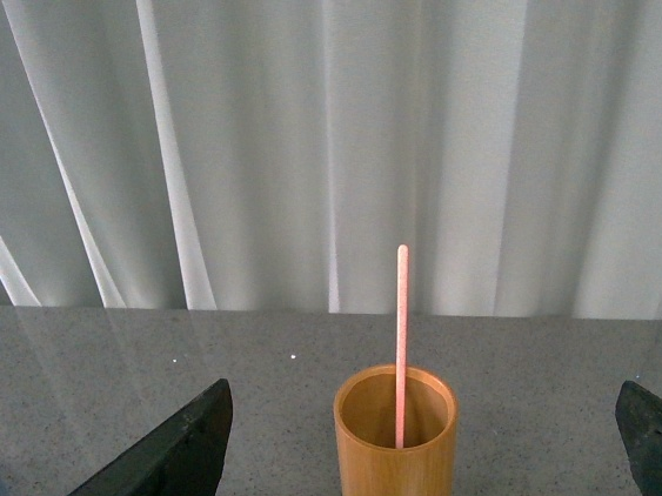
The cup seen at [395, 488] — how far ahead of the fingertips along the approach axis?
About 117 mm
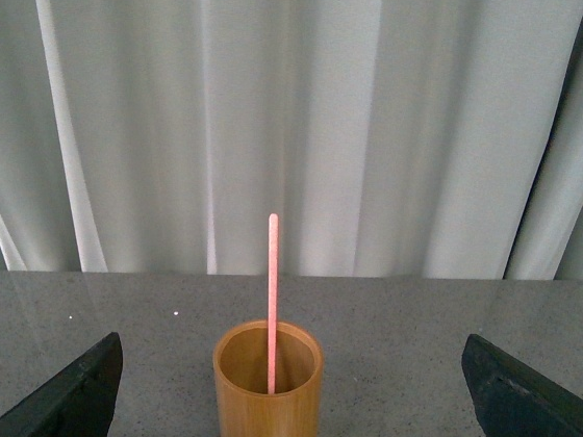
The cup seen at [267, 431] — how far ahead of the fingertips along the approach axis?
About 117 mm
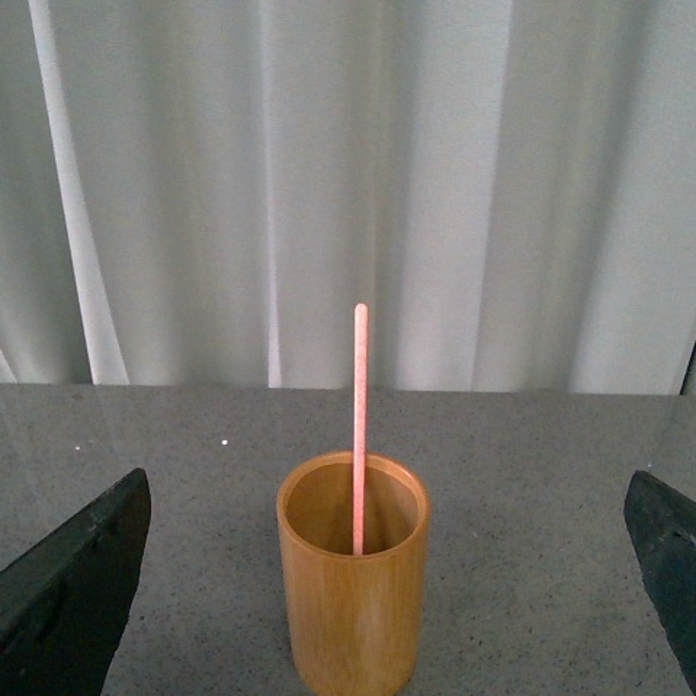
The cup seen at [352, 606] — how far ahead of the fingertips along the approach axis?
About 116 mm
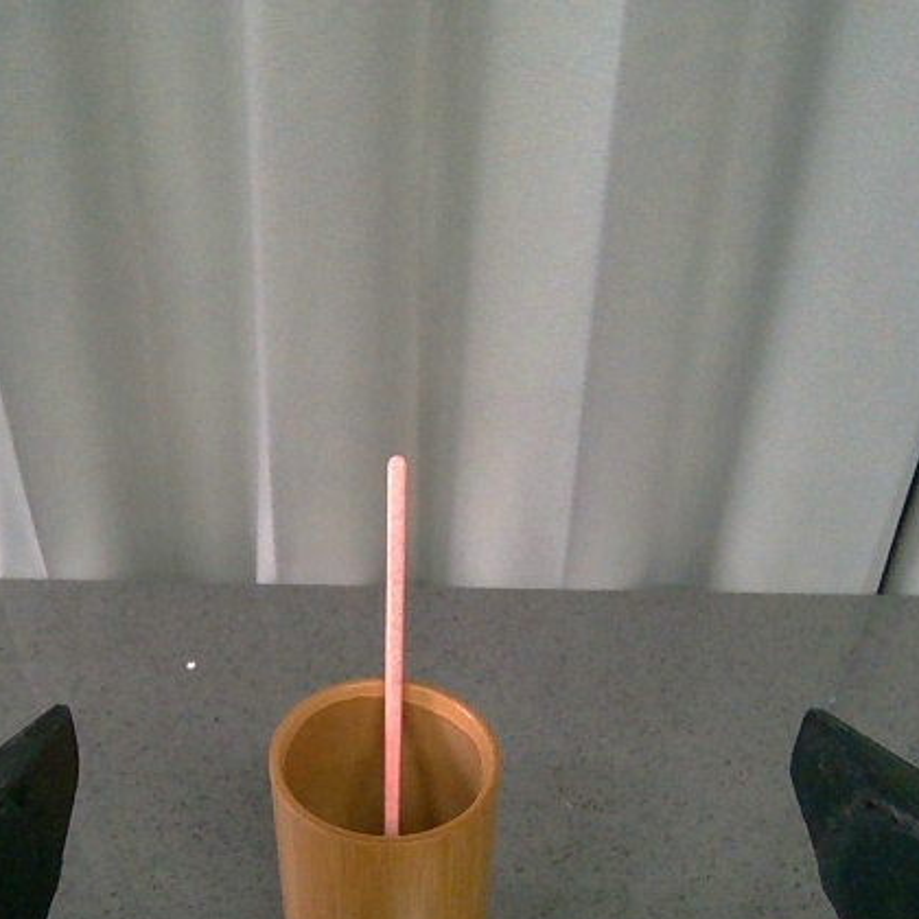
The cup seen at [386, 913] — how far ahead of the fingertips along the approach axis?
About 116 mm
